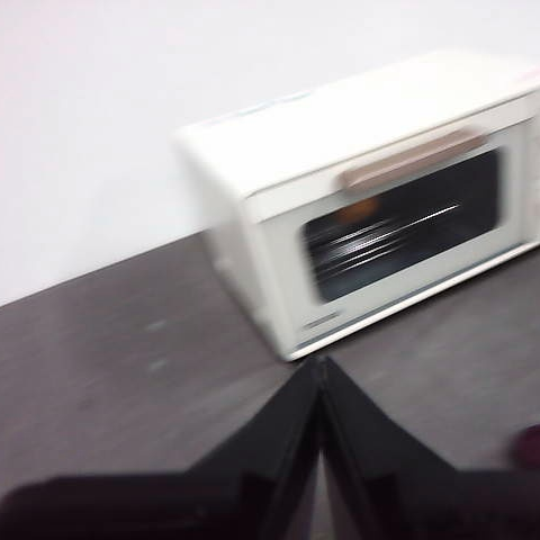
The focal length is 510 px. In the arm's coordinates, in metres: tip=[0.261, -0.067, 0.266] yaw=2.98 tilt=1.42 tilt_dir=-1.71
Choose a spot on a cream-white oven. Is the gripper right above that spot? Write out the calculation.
Cream-white oven: at (401, 191)
Spot straight below the gripper: below the picture
Error right in the picture ~ 0.057 m
Error up in the picture ~ 0.333 m
Picture right, in the arm's axes = (cos(yaw), sin(yaw)) = (cos(2.98), sin(2.98)) = (-0.987, 0.161)
Picture up, in the arm's axes = (-sin(yaw), cos(yaw)) = (-0.161, -0.987)
Move = error right * picture right + error up * picture up = 0.057 * (-0.987, 0.161) + 0.333 * (-0.161, -0.987) = (-0.110, -0.319) m
Target = tip + move = (0.261, -0.067) + (-0.110, -0.319) = (0.151, -0.386) m
Distance to move = sqrt((-0.110)**2 + (-0.319)**2) = 0.337 m
Lined up (within 0.02 m)? 0.337 >= 0.02, so no
